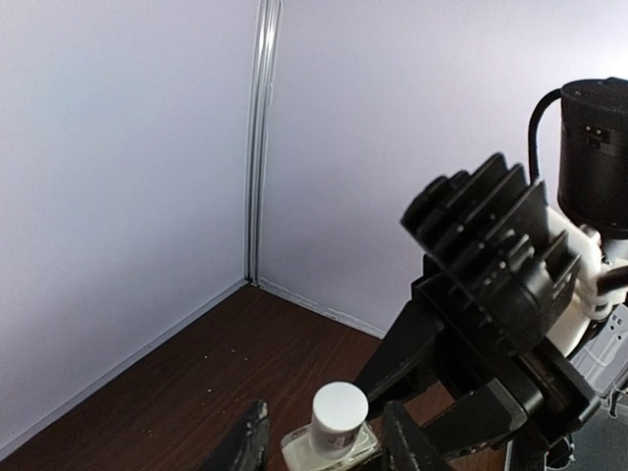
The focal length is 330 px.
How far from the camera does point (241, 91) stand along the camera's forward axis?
0.672 metres

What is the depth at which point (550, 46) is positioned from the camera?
1.349ft

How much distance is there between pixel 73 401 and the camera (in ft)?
1.466

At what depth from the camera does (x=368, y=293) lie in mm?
761

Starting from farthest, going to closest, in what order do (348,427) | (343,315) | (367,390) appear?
(343,315)
(367,390)
(348,427)

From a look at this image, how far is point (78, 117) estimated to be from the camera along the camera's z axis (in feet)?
1.214

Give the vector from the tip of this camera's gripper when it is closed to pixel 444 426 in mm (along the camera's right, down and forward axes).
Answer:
(41, 10, 6)

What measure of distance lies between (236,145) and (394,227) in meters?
0.399

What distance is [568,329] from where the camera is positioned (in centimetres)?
9.2

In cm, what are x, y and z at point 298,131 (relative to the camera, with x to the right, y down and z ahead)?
(-5.4, -25.4, 70.8)

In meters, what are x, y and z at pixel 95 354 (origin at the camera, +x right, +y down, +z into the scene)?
(-0.433, 0.207, 0.504)

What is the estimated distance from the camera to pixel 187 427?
46.1 centimetres

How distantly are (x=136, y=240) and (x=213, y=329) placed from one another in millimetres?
261

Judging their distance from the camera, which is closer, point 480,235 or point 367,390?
point 480,235

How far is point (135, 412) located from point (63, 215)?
34.9 cm

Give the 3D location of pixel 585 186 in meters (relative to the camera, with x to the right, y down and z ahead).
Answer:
(0.112, -0.025, 0.109)

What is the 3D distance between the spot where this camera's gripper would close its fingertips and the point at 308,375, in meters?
0.552

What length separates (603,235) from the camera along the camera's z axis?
112 mm

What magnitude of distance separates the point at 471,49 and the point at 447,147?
0.195m

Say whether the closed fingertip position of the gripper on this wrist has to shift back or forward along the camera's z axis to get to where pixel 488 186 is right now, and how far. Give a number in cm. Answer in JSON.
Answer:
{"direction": "back", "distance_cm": 3.9}

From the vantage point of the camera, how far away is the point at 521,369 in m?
0.101

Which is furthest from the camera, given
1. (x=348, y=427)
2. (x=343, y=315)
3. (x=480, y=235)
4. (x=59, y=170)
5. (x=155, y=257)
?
(x=343, y=315)

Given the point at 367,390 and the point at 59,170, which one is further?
the point at 59,170

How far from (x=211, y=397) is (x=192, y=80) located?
0.587 m

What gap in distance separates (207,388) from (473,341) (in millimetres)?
558

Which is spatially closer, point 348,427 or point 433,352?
point 348,427

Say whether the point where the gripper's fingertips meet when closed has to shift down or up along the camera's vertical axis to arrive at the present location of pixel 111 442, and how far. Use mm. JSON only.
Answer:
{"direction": "down", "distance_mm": 266}
